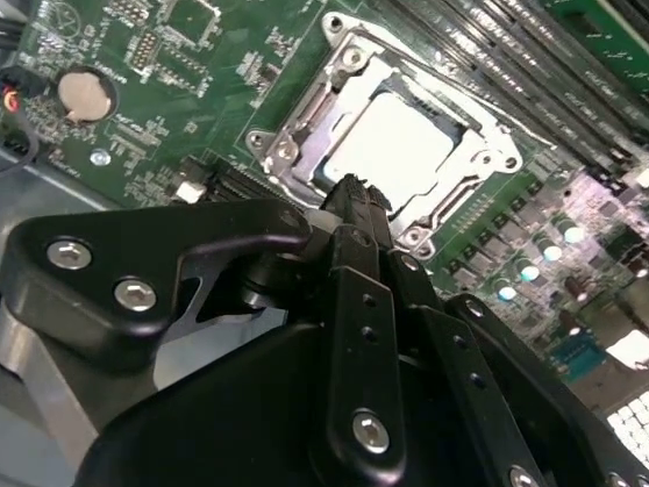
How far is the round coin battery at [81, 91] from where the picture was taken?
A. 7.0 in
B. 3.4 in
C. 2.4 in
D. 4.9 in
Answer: A. 7.0 in
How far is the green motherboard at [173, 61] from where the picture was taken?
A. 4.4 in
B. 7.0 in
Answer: B. 7.0 in
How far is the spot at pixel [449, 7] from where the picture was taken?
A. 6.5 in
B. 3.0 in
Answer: A. 6.5 in
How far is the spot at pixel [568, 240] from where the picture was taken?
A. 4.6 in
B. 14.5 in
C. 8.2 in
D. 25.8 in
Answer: C. 8.2 in
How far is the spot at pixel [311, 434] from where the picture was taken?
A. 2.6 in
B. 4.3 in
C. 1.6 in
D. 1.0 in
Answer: A. 2.6 in
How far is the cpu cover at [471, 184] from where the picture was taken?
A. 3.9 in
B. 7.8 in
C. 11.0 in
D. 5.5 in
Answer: B. 7.8 in
